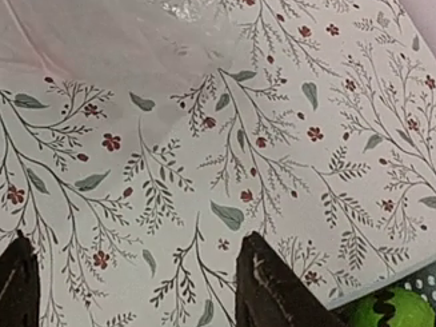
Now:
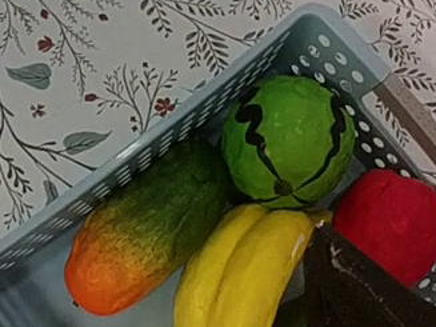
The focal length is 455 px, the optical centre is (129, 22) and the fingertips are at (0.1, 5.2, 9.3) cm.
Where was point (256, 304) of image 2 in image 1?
out of view
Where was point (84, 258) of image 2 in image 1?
out of view
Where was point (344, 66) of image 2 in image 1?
out of view
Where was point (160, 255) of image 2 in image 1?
out of view
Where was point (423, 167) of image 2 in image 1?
out of view
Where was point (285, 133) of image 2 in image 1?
out of view
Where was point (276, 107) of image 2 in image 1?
[404, 311]
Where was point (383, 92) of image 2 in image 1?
out of view
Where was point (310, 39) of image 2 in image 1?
[433, 271]
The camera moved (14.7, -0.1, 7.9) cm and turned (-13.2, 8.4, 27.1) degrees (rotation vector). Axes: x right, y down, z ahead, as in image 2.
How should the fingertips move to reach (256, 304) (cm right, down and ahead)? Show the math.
In image 1: out of view, so can't triangulate
Estimated depth ~ 19.1 cm
Right of the camera ~ 6.3 cm
Down from the camera ~ 14.1 cm
From the fingertips = (right, down, depth) - fingertips = (6.3, 14.1, 19.1) - (0.1, 5.2, 9.3) = (6.2, 8.9, 9.8) cm
Between the fingers? no
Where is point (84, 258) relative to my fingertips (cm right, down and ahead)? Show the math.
In image 1: out of view, so can't triangulate
Estimated depth ~ 22.0 cm
Right of the camera ~ -2.4 cm
Down from the camera ~ 12.6 cm
From the fingertips = (right, down, depth) - fingertips = (-2.4, 12.6, 22.0) - (0.1, 5.2, 9.3) = (-2.5, 7.4, 12.7) cm
Between the fingers? no
